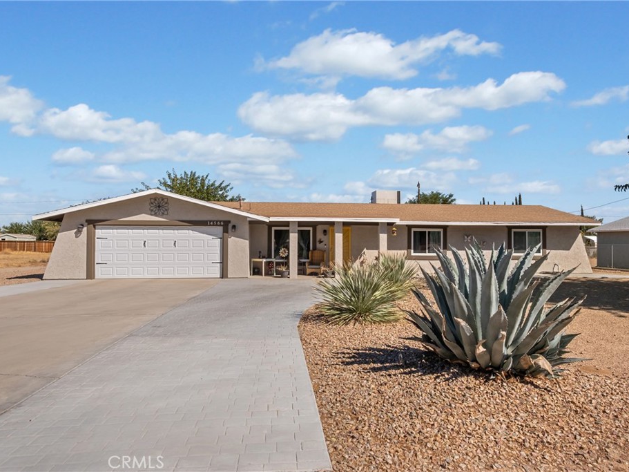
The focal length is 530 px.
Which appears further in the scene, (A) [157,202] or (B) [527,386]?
(A) [157,202]

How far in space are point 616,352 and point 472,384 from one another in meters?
3.54

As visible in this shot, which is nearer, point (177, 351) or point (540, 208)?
point (177, 351)

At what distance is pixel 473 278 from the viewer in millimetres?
6025

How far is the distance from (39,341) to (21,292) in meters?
8.88

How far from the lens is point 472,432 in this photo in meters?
4.78

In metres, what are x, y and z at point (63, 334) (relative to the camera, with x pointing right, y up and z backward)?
(-4.75, -1.85, -9.99)

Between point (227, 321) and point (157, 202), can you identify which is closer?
point (227, 321)

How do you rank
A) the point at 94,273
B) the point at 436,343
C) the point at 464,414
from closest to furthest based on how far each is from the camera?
the point at 464,414 < the point at 436,343 < the point at 94,273

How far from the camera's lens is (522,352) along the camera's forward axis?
570cm

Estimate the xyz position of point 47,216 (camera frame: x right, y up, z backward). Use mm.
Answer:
(-10737, 776, -21302)

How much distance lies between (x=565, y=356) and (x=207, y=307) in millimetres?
8554

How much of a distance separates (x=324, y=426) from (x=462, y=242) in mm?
20707

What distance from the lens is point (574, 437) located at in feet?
15.5

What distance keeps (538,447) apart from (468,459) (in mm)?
713

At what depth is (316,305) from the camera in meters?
12.0

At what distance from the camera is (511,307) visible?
5684 millimetres

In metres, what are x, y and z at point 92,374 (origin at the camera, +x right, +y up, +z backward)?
(-2.97, -1.86, -7.09)

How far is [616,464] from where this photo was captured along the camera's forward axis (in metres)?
4.32

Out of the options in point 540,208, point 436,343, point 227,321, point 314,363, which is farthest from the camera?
point 540,208

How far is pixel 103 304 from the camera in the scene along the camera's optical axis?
14034 mm

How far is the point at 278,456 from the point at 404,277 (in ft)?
33.2

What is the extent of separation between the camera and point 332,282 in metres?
11.6
